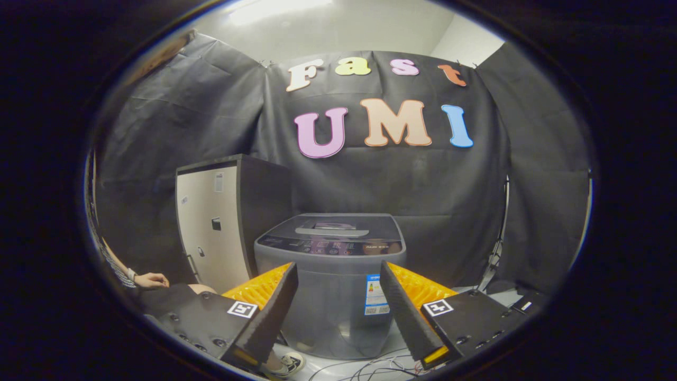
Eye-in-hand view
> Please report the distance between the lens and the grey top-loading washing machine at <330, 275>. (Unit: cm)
26 centimeters
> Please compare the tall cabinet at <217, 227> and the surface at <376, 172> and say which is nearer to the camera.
the tall cabinet at <217, 227>
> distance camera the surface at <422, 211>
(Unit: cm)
72 centimeters
